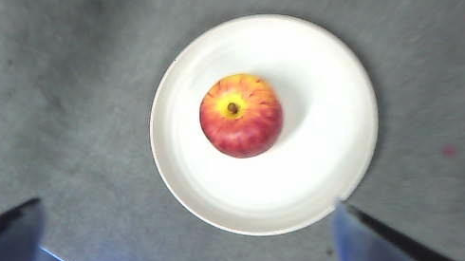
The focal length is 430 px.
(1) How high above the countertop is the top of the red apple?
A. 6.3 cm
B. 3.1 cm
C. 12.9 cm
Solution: A
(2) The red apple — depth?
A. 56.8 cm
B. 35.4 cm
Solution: B
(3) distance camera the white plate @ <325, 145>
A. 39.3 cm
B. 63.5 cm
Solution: A
